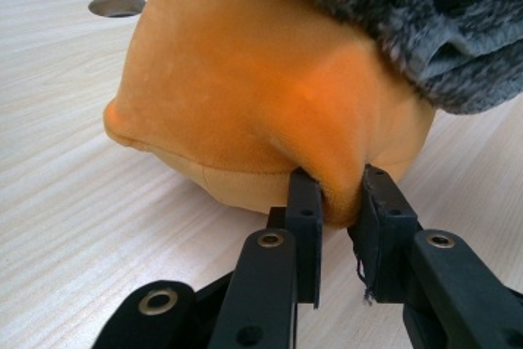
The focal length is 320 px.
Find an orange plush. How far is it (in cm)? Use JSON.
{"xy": [262, 91], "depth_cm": 9.9}
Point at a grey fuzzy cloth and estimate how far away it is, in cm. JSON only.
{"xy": [476, 49], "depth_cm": 9.2}
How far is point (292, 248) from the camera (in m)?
0.067
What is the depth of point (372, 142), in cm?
9.7
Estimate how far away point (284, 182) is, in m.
0.099
